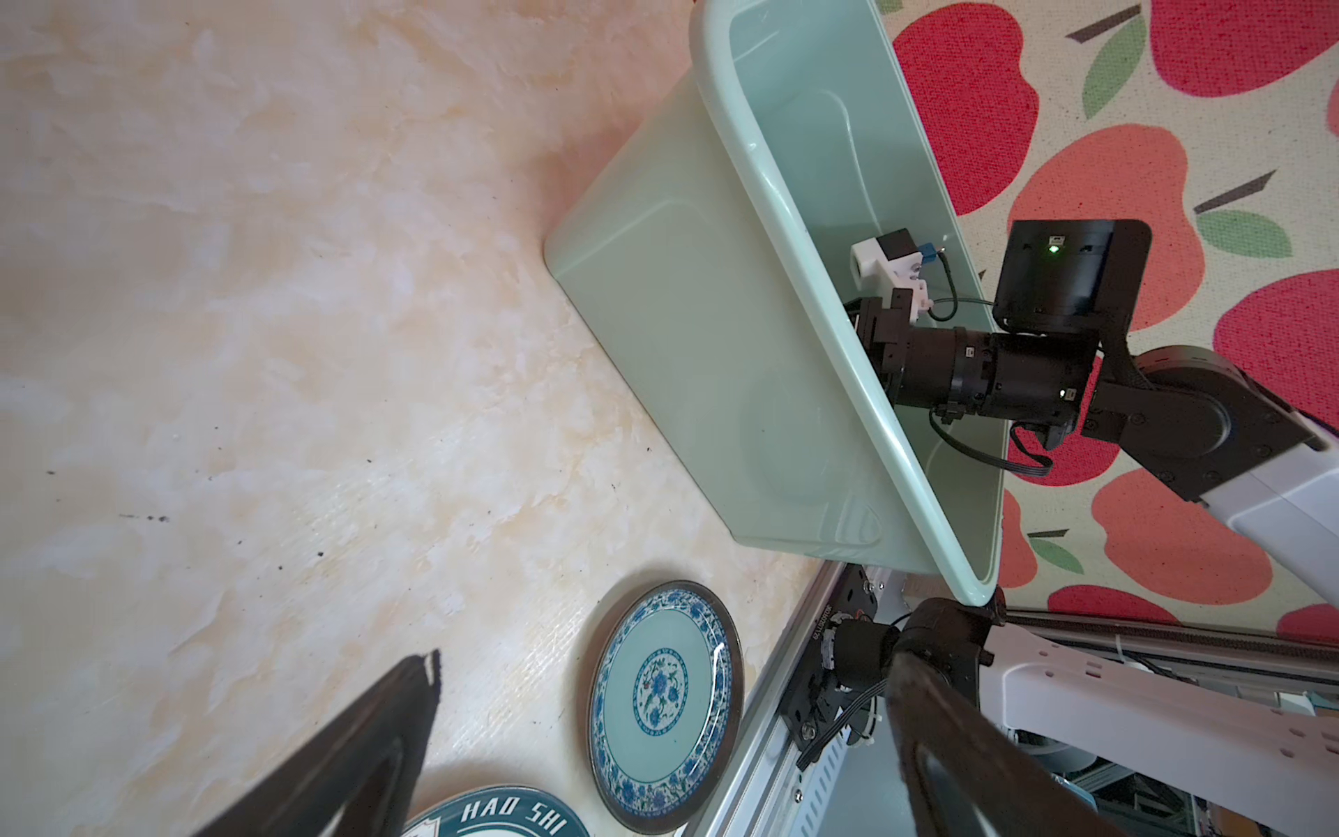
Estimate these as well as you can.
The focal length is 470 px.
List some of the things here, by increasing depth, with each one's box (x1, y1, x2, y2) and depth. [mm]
light green plastic bin: [545, 0, 1002, 605], 247 mm
blue patterned plate: [588, 581, 743, 834], 347 mm

